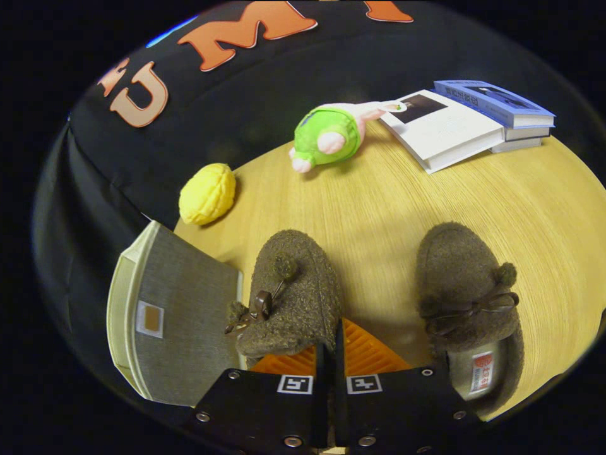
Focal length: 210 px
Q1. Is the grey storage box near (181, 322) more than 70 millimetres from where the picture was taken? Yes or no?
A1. yes

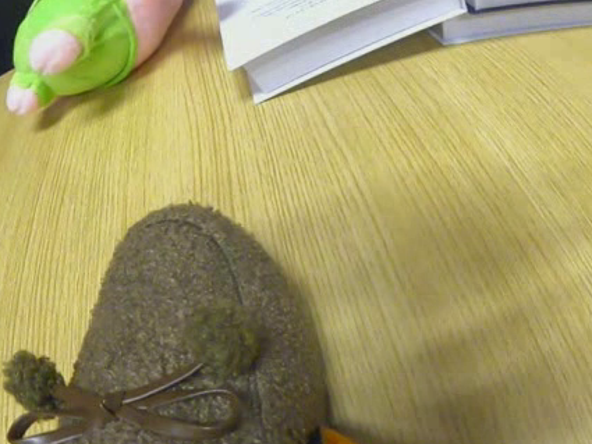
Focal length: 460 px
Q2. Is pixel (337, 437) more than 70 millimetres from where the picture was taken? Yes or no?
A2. yes

